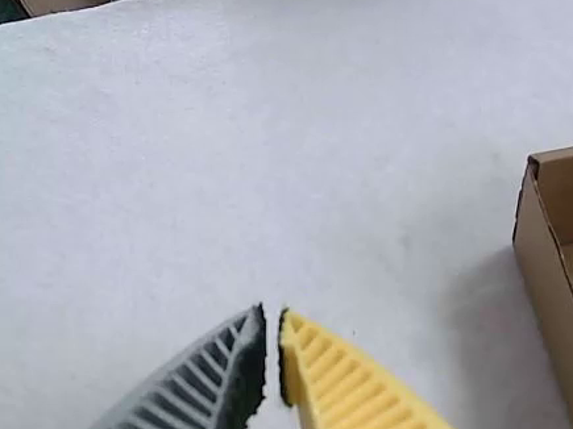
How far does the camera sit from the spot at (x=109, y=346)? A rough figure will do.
25cm
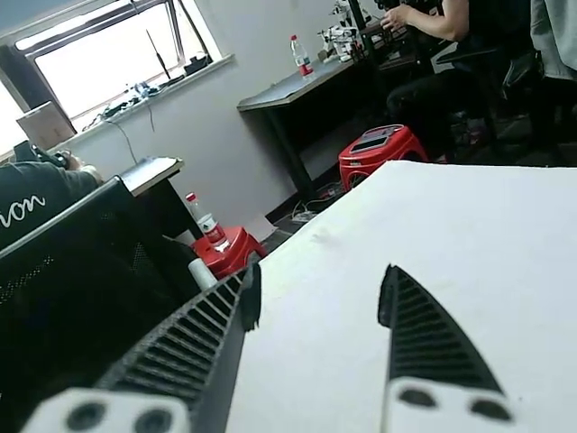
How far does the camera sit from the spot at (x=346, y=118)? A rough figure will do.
258cm
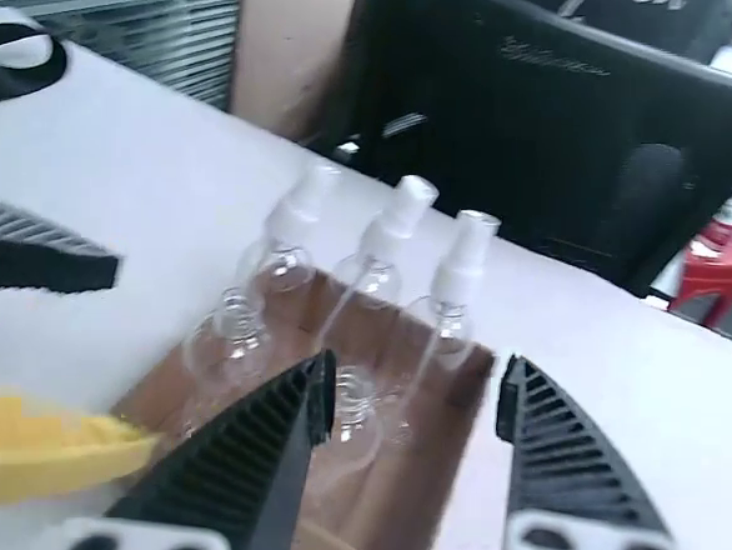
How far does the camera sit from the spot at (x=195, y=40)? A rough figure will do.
109cm
